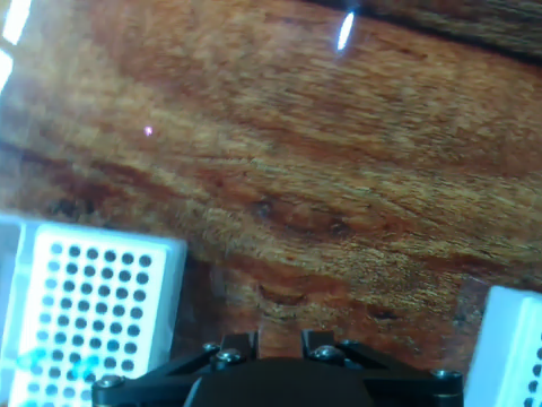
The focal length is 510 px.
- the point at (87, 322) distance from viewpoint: 12.3 in.
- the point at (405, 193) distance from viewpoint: 14.7 in.
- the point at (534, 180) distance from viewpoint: 14.8 in.
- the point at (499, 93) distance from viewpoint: 14.9 in.
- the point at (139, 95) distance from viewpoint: 14.7 in.
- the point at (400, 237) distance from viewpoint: 14.7 in.
